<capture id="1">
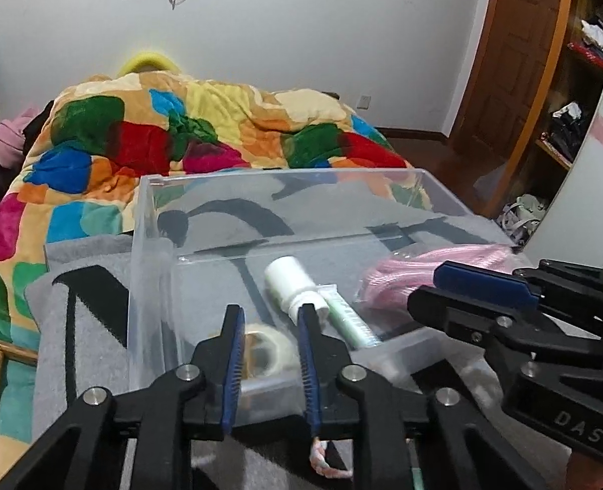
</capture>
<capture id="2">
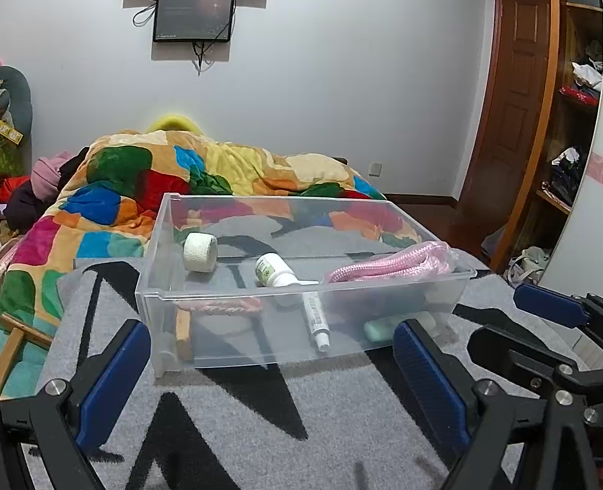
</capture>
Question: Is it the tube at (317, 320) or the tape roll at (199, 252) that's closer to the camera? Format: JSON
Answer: {"result": "tube"}

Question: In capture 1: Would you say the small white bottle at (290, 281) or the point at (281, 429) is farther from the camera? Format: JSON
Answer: {"result": "small white bottle at (290, 281)"}

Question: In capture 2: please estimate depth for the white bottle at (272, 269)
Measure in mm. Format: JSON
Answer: {"result_mm": 275}

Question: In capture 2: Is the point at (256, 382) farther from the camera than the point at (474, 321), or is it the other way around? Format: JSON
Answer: {"result": "point at (474, 321)"}

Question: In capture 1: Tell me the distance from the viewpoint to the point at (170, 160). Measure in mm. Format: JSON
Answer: {"result_mm": 588}

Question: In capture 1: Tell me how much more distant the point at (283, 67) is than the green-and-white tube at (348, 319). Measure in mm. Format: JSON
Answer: {"result_mm": 1296}

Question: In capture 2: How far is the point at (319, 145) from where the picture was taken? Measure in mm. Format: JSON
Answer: {"result_mm": 1844}

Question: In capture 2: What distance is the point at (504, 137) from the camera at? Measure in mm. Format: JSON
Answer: {"result_mm": 1763}

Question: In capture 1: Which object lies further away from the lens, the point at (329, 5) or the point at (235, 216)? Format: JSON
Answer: {"result": "point at (329, 5)"}

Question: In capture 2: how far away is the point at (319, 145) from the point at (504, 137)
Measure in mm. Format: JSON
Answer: {"result_mm": 1368}

